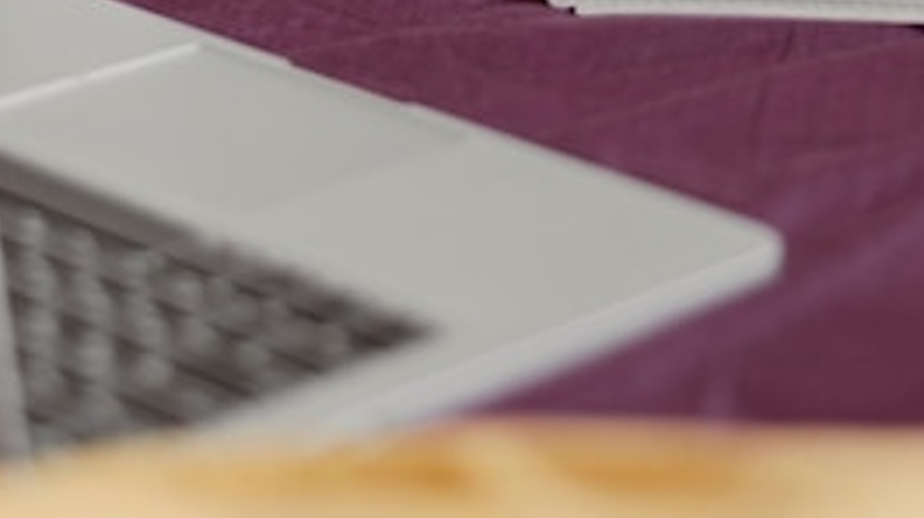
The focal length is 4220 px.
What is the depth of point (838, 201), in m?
1.13
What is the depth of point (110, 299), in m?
1.03
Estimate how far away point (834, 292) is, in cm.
106.8
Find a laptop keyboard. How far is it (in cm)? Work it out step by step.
Location: (155, 316)
Edge pixels: (8, 285), (414, 337)
Size in the image = sqrt((414 - 8)**2 + (337 - 285)**2) = 409 px
Actual size ~ 9.9 cm
Distance = focal length * actual size / size in the image = 4220 * 9.9 / 409 = 102.1 cm
